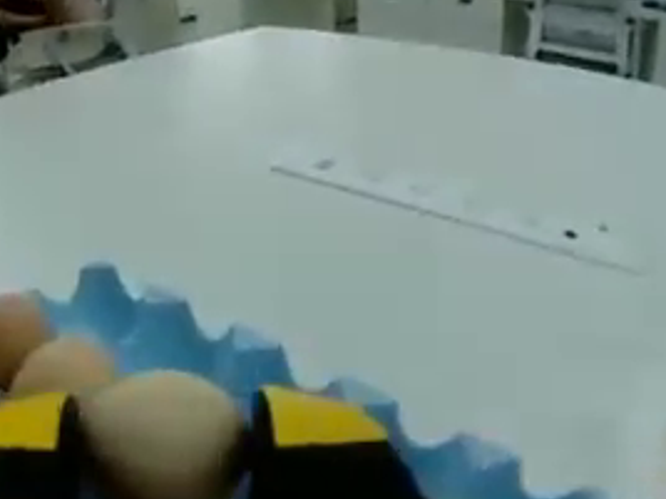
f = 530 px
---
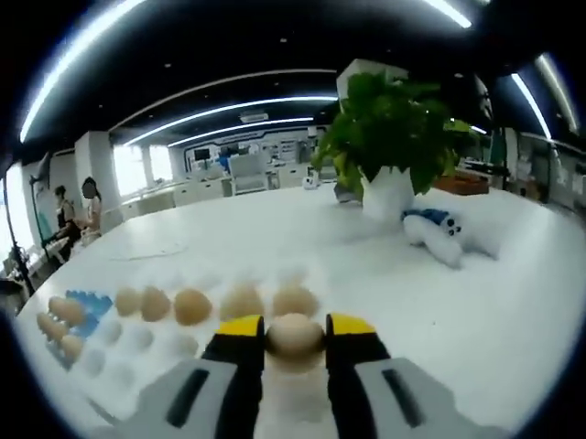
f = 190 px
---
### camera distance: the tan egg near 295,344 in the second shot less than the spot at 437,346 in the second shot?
yes

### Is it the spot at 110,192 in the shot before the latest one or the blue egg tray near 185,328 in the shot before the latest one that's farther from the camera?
spot at 110,192 in the shot before the latest one

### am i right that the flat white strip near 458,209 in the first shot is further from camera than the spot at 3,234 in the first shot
yes

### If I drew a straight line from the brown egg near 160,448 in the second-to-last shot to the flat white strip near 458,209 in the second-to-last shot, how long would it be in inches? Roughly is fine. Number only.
12

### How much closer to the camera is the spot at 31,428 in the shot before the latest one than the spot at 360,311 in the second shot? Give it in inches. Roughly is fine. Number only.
4

